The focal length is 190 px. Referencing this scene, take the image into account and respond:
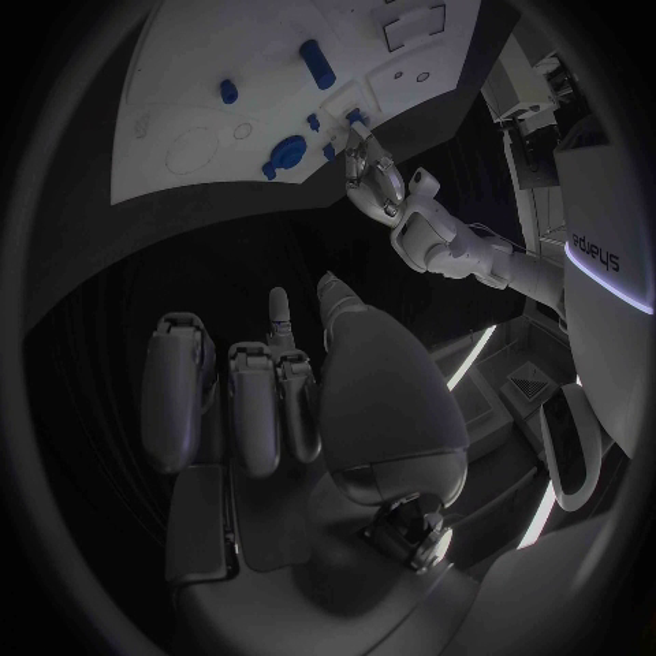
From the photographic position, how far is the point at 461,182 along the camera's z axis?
0.926 meters

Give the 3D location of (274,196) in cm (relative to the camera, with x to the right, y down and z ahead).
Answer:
(-12.3, -25.6, 39.4)

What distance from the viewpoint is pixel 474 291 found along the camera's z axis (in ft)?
3.410

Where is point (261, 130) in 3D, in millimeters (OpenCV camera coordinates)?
(-80, -199, 172)

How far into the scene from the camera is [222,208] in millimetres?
299

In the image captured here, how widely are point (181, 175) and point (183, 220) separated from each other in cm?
11.7

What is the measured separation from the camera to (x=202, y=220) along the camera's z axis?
292 millimetres

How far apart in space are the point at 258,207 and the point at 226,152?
244 millimetres

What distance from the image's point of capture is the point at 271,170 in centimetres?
25.0

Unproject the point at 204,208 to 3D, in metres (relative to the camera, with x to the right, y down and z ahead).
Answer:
(-0.213, -0.169, 0.257)

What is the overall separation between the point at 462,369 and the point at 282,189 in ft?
5.474

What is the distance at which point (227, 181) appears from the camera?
0.753 ft

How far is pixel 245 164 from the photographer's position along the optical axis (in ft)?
0.715

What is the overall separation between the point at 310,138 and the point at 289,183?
0.145 metres

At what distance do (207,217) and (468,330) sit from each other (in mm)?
1551

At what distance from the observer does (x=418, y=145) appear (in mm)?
457

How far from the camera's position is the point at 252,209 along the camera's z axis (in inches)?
15.48
